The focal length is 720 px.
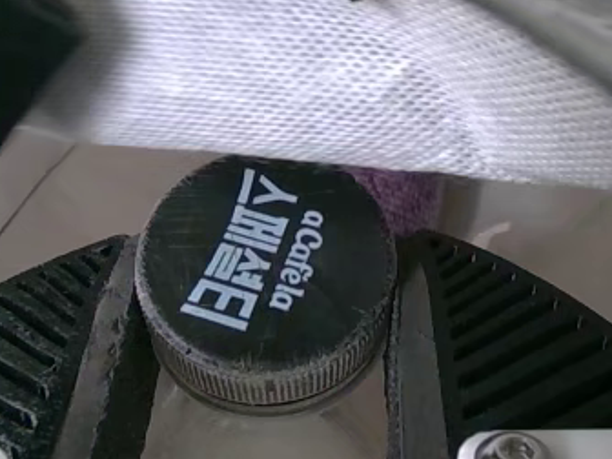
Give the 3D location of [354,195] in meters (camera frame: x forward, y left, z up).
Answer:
(0.108, -0.007, 0.005)

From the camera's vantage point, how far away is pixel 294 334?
0.097 metres

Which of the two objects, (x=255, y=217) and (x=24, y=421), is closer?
(x=24, y=421)

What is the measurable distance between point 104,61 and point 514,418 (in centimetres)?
7.3

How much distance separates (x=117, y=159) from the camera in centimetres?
37.5

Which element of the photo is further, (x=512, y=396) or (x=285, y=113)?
(x=285, y=113)

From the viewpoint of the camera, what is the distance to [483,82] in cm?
9.6

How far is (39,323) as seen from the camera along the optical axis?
0.315 ft

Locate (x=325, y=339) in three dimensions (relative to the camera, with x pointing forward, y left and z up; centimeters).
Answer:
(9.7, -0.3, -1.5)

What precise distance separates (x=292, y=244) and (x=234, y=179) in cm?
1.4

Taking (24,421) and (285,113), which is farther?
(285,113)

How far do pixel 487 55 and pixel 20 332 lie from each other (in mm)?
71

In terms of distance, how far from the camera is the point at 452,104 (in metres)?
0.098

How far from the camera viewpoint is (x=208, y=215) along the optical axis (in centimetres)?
10.6

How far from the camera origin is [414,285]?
0.335 ft

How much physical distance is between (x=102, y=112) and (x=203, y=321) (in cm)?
3.6

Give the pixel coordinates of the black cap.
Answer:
(270, 275)

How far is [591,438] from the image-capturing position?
67mm
